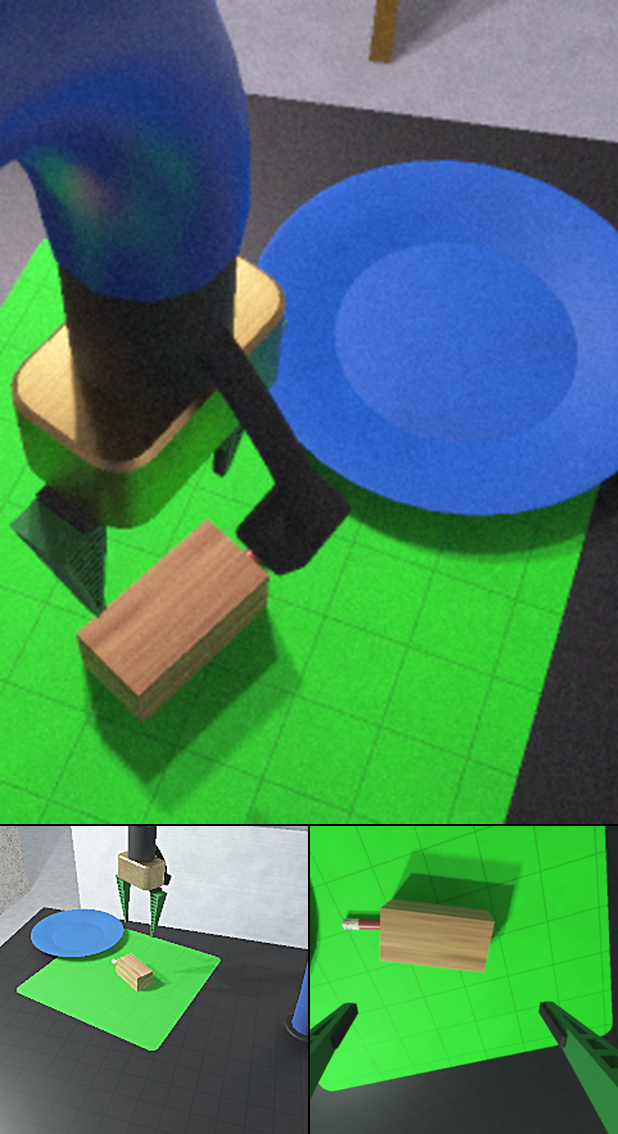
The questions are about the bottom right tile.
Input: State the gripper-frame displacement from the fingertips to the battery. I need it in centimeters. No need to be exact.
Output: left 8, up 0, forward 14
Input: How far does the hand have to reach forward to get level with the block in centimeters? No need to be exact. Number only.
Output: 10
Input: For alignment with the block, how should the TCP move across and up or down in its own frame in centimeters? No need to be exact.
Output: left 1, up 0
